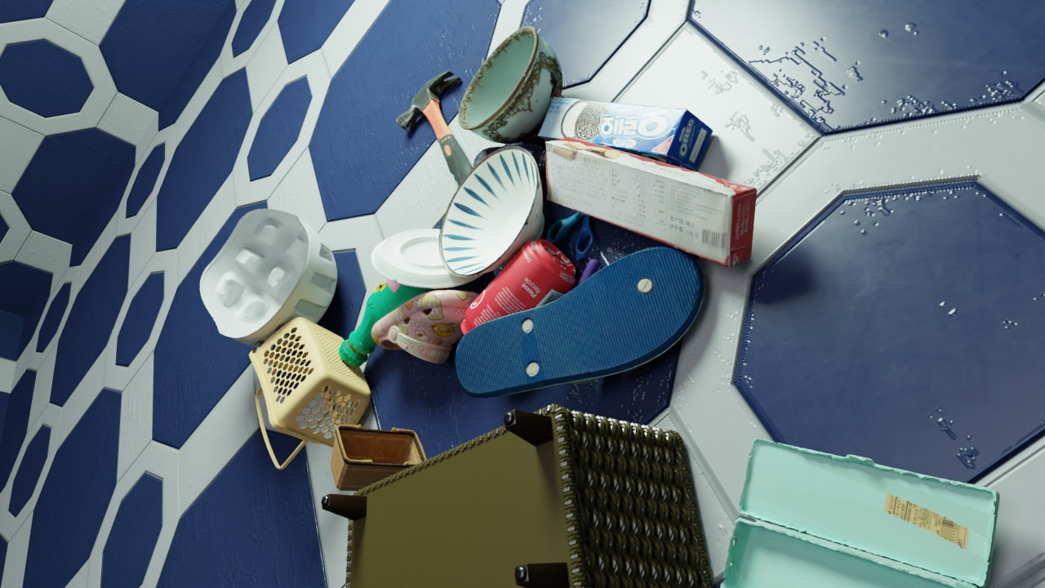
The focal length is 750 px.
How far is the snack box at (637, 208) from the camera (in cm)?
79.5
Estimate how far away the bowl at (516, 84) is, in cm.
100.1
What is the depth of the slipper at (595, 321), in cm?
80.4
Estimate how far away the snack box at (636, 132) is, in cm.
87.9
